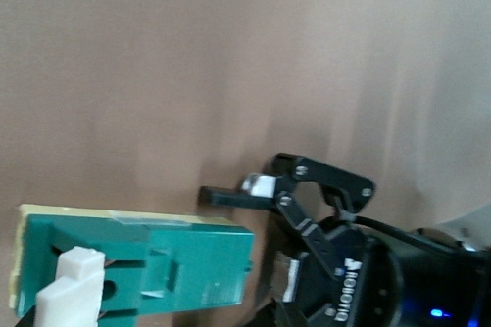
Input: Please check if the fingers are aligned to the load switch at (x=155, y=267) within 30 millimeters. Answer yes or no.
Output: yes
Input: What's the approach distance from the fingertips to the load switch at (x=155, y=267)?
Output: about 16 millimeters
